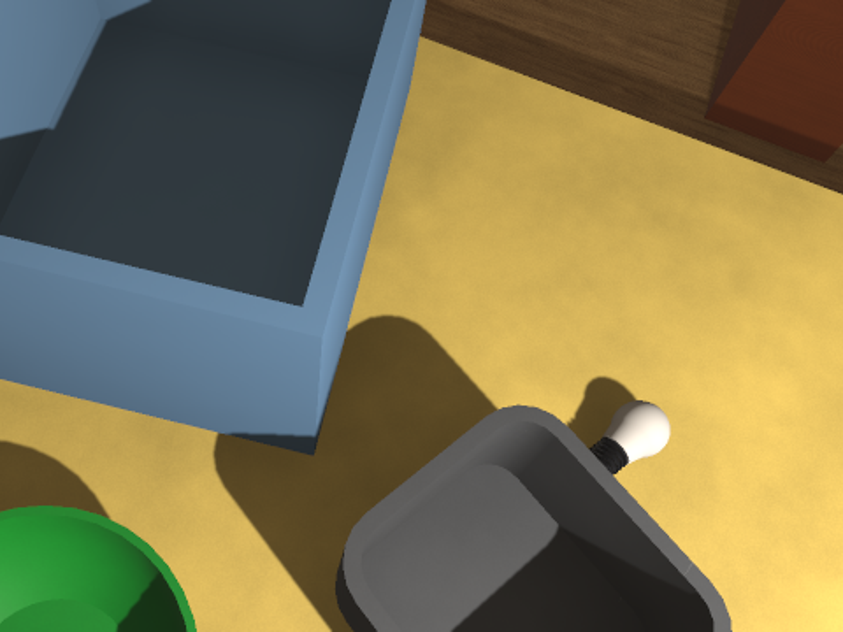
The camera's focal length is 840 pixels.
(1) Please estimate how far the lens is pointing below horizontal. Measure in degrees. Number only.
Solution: 64
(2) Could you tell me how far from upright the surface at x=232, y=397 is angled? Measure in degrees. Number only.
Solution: 0
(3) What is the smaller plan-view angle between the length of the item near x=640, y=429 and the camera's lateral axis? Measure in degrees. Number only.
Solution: 40
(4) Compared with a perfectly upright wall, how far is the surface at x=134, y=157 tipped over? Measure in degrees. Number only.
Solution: 90
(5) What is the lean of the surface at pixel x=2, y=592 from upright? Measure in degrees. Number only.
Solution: 48
